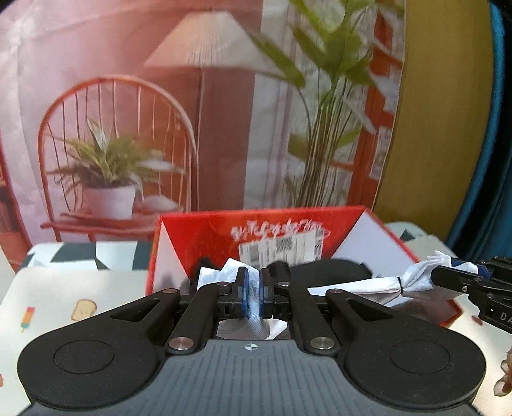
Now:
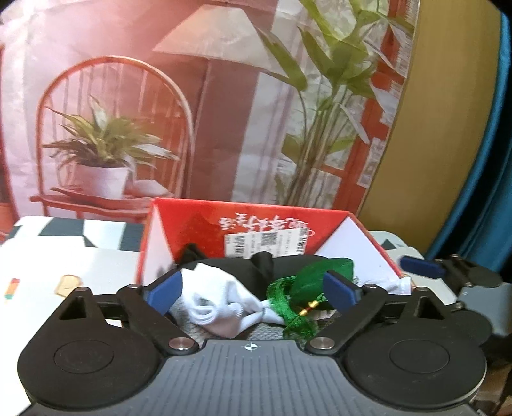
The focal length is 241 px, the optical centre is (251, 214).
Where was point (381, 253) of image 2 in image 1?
[400, 246]
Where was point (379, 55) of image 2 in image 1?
[373, 41]
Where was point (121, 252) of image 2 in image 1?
[135, 272]
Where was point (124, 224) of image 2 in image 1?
[136, 243]
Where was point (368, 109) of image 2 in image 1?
[371, 98]
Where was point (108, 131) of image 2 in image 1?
[111, 151]
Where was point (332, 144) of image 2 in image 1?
[338, 138]
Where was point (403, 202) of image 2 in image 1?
[418, 190]
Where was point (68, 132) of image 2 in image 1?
[70, 157]
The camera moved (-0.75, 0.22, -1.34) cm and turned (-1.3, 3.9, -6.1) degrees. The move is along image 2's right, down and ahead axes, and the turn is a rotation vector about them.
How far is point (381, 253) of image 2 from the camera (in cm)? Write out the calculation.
In image 1: (400, 246)
Lens distortion: too large to triangulate
Depth ~ 30.0 cm
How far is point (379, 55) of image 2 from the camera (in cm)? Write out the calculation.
In image 1: (373, 41)
Lens distortion: too large to triangulate
Depth ~ 44.2 cm
